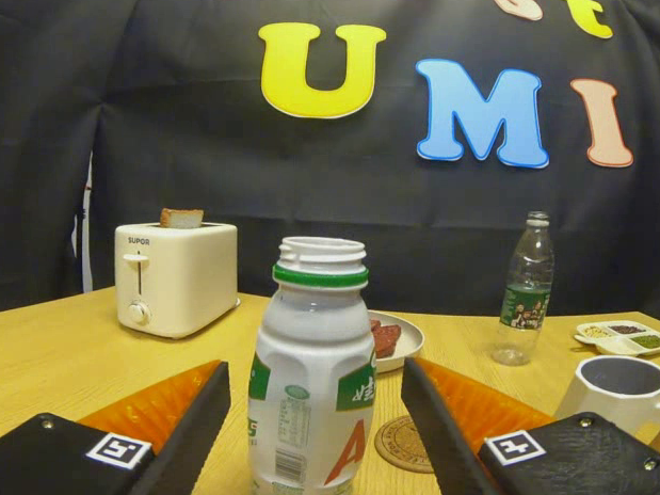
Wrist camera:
Estimate depth: the spot at (61, 334). In centimetres, please.
Roughly 36.7 cm from the viewpoint.
Find the depth of the spot at (154, 345). In centimetres, please.
The depth is 40.0 cm.
Is the spot at (446, 332) further back in the scene than the spot at (416, 56)?
no
